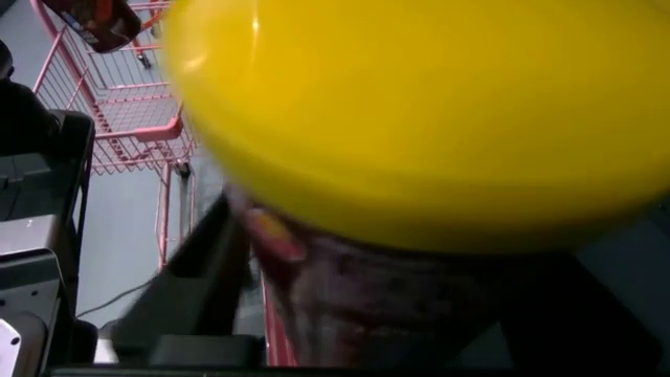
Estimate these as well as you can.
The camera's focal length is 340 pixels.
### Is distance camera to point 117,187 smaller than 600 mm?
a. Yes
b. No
b

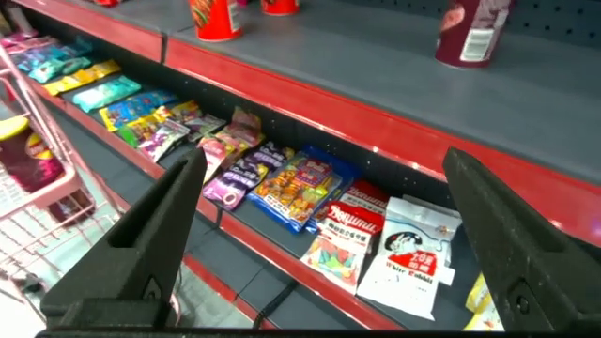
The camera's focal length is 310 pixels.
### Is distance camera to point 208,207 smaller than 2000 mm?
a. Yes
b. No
a

